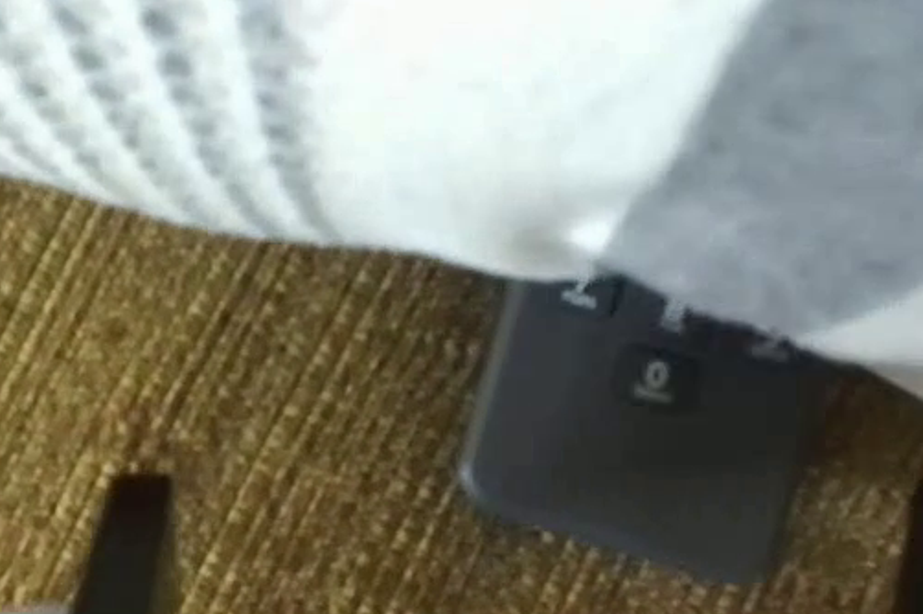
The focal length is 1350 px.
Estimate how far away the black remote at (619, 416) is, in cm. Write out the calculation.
Real size ~ 4.5 cm
Edge pixels: (480, 375), (805, 472)
Apparent size = sqrt((805 - 480)**2 + (472 - 375)**2) = 339 px
Distance from the camera = focal length * real size / apparent size = 1350 * 4.5 / 339 = 17.9 cm
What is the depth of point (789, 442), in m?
0.182
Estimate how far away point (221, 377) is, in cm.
20.4
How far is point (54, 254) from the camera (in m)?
0.207
